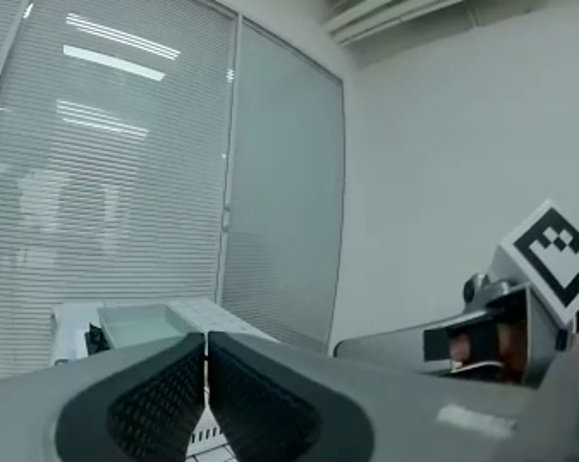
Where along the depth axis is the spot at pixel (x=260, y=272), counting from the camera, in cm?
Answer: The camera is 137.8 centimeters from the spot at pixel (x=260, y=272).
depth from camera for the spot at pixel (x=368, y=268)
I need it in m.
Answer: Depth: 1.867 meters.
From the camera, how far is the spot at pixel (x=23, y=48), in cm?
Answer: It's 49.0 centimeters away.
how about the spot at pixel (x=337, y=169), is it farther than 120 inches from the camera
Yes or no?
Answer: no
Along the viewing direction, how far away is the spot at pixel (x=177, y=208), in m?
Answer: The spot at pixel (x=177, y=208) sits about 1.034 meters away.
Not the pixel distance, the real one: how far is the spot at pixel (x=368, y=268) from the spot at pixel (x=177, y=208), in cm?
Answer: I'd say 137.1 centimeters.
